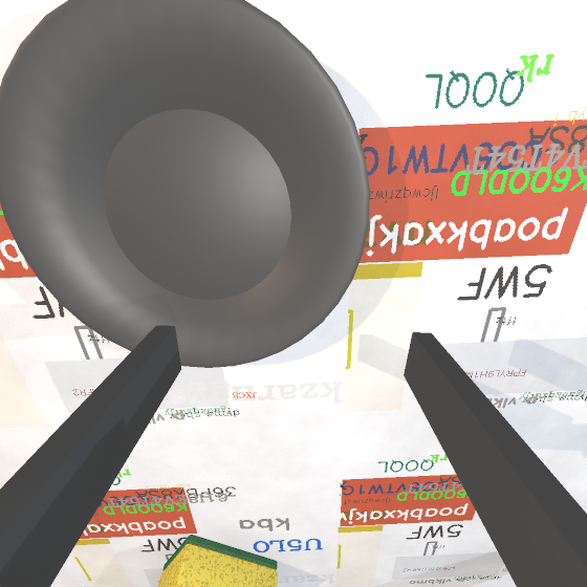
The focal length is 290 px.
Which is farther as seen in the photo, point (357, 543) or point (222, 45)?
point (357, 543)

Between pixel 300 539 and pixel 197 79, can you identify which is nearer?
pixel 197 79

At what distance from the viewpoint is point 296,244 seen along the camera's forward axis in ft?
0.507

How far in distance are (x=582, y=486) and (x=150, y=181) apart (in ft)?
1.367

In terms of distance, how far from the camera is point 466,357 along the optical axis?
19.5cm

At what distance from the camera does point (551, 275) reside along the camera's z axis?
0.564ft

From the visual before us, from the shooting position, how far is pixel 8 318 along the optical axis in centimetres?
17.5

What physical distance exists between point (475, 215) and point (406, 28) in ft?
0.308

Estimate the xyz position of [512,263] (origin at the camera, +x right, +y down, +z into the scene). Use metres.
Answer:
(0.129, -0.018, 0.168)

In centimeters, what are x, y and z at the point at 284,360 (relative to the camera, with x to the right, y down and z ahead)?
(-0.6, 4.5, 19.3)

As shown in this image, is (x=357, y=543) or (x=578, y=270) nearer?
(x=578, y=270)

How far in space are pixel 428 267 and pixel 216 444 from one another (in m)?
0.201

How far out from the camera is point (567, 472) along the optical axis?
0.809ft

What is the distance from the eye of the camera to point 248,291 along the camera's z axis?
0.167m

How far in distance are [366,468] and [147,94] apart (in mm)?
288

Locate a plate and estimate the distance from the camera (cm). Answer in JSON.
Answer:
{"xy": [182, 175], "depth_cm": 14.1}

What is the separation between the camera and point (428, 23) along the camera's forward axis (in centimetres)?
12.3

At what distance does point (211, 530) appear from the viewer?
0.270 meters
